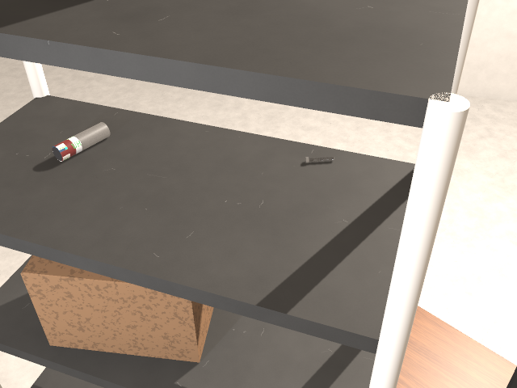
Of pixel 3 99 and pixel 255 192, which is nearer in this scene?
pixel 255 192

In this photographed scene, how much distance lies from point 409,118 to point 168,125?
314 millimetres

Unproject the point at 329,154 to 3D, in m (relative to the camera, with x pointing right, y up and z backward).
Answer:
(0.061, 0.033, -0.459)

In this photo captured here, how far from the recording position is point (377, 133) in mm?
3052

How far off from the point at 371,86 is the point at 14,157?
34.9 centimetres

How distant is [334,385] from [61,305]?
24.0cm

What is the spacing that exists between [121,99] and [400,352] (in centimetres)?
330.2

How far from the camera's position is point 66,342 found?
0.489 metres

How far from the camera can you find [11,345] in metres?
0.497

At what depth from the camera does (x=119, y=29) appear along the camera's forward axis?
275mm

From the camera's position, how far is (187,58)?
24.7 centimetres

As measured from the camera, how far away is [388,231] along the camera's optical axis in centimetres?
38.4

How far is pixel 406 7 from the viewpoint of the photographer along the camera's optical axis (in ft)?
0.968

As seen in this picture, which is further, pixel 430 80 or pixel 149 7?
pixel 149 7

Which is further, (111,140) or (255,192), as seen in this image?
(111,140)

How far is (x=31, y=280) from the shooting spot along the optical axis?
441 millimetres

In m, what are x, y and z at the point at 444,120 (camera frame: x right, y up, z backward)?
(0.072, 0.029, -0.209)
